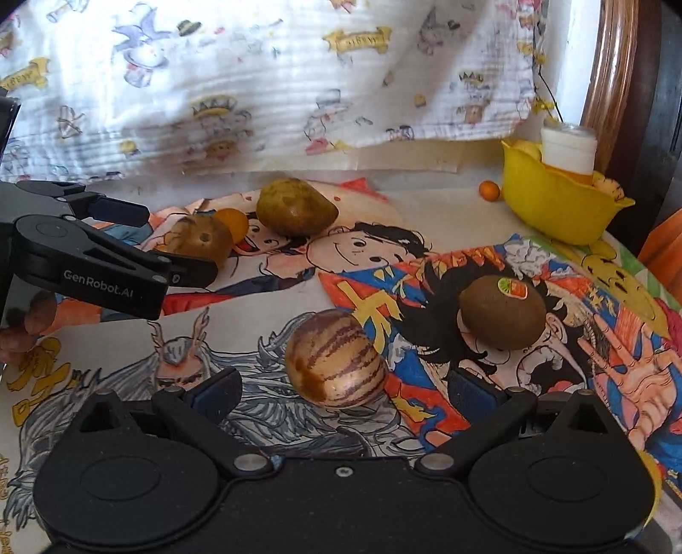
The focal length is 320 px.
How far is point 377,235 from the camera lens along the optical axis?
0.315m

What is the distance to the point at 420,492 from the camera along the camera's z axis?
0.157 ft

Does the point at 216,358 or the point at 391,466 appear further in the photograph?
the point at 216,358

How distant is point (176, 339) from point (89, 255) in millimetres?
89

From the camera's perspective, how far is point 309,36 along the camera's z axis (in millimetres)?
194

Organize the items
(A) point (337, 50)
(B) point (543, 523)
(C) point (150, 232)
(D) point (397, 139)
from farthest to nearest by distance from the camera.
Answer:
1. (D) point (397, 139)
2. (C) point (150, 232)
3. (A) point (337, 50)
4. (B) point (543, 523)

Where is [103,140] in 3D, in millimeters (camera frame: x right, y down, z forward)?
(-196, -125, 179)

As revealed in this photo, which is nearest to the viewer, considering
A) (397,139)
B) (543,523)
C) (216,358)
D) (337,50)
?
(543,523)

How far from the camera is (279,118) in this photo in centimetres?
24.6

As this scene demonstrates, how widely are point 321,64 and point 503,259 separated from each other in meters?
0.264

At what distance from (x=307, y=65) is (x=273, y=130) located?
0.222 ft

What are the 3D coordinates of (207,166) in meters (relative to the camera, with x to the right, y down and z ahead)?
(-0.127, -0.118, 0.259)

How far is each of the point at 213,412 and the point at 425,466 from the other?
0.247 ft

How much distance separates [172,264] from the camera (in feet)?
0.509

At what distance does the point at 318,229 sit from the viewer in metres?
0.286

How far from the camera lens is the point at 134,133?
0.188 meters

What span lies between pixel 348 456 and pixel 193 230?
18.2cm

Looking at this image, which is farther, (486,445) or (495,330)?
(495,330)

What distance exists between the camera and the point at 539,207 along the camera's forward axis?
1.126 feet

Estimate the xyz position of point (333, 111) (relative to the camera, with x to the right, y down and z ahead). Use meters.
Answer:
(-0.011, -0.171, 0.264)

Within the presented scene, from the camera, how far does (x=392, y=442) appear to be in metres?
0.151

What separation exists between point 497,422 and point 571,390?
18.1 cm

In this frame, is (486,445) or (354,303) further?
(354,303)
